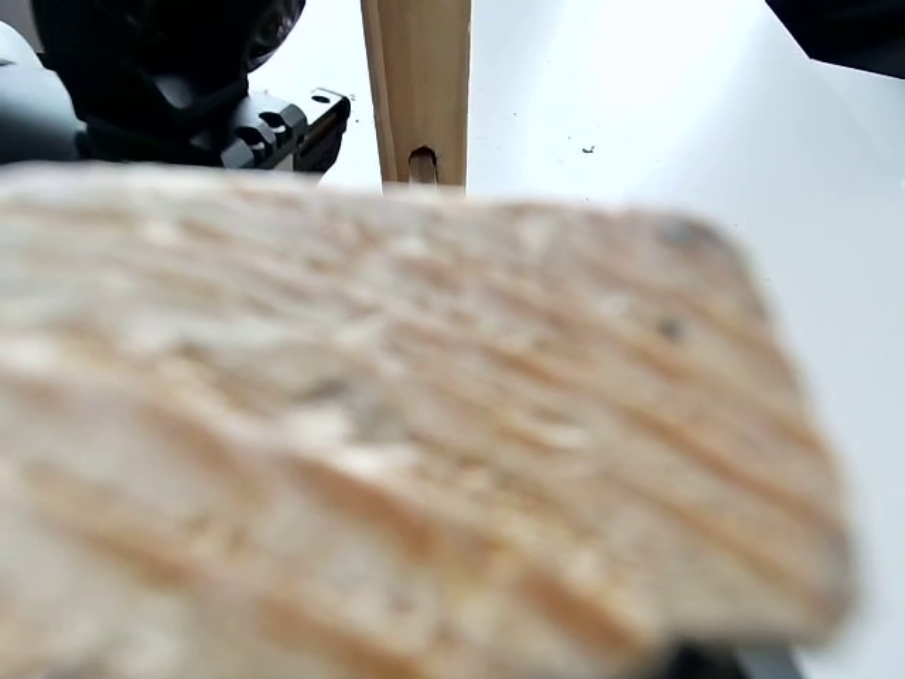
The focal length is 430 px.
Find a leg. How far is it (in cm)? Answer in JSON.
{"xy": [419, 45], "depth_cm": 8.6}
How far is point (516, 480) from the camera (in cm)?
8.6
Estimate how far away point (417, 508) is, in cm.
7.1
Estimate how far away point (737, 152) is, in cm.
43.9
